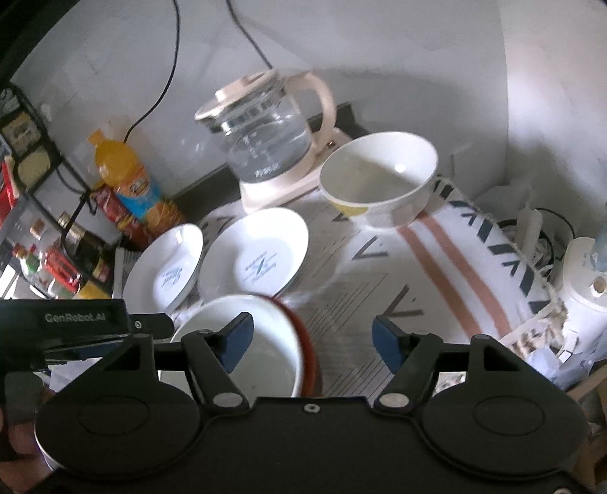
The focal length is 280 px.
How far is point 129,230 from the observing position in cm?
51.4

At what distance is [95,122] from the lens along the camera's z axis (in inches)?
15.62

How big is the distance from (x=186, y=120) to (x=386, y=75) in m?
0.444

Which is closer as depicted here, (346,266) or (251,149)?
(346,266)

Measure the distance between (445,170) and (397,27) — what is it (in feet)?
1.491

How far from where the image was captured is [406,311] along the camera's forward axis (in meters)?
0.276

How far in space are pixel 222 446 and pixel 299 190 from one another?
42.5 centimetres

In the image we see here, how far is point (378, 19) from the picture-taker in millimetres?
433

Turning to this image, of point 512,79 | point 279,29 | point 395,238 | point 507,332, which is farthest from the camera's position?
point 512,79

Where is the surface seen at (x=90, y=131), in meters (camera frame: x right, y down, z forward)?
(-0.457, -0.247, 0.404)

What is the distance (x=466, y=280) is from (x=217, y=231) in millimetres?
404

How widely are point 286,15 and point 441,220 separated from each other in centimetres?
46.4

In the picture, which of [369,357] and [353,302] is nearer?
[369,357]

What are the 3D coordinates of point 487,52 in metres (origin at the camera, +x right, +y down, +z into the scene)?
(0.485, -0.553, 0.520)

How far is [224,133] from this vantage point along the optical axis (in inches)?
14.93

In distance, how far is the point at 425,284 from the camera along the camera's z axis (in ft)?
0.933

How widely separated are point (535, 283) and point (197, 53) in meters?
0.628

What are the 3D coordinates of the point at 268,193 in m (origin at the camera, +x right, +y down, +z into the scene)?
(-0.073, -0.096, 0.452)

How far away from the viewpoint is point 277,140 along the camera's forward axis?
395 mm

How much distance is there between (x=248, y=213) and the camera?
46.4 cm

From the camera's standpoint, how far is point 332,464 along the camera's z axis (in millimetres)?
39

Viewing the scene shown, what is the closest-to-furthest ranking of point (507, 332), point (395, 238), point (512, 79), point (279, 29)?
point (507, 332) < point (395, 238) < point (279, 29) < point (512, 79)

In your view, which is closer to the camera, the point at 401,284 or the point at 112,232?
the point at 401,284
